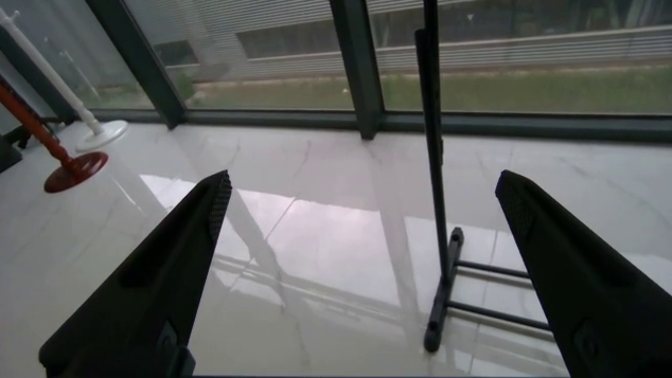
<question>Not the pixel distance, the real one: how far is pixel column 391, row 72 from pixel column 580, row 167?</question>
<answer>27.8 in</answer>
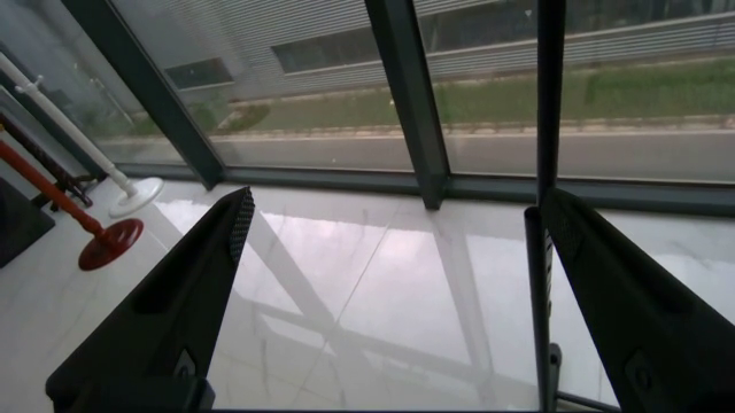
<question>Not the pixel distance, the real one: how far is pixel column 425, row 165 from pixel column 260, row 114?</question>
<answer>29.9 in</answer>
